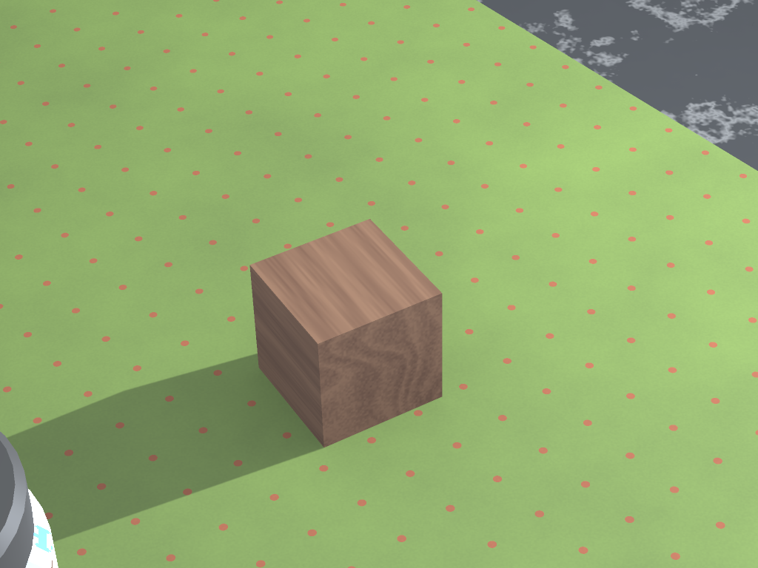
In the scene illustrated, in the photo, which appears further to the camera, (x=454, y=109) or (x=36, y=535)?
(x=454, y=109)

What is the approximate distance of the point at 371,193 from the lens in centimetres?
60.8

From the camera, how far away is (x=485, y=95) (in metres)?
0.649

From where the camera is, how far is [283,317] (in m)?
0.512

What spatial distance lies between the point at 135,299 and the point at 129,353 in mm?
25

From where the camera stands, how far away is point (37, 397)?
53.9cm

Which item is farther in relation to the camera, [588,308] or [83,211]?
[83,211]

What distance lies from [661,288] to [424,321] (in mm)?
92

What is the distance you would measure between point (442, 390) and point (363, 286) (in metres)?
0.042

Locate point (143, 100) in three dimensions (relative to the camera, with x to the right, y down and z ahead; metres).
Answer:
(-0.081, -0.063, 0.651)

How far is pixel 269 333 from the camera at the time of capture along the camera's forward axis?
527 millimetres

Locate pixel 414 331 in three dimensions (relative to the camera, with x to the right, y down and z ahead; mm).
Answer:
(10, 13, 513)

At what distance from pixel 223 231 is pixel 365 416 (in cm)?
10.1

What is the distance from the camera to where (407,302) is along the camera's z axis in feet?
1.665

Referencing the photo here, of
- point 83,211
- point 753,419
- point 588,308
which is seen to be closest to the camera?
point 753,419

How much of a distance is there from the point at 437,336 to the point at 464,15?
204 millimetres

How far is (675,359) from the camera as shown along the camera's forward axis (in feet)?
1.787

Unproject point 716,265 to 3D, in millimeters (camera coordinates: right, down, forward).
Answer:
(103, -6, 576)

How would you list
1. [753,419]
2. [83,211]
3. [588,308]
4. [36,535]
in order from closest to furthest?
[36,535] < [753,419] < [588,308] < [83,211]

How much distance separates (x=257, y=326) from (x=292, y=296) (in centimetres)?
2.7

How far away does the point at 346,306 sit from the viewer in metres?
0.507

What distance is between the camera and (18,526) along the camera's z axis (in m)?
0.371

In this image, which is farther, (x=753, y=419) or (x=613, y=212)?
(x=613, y=212)
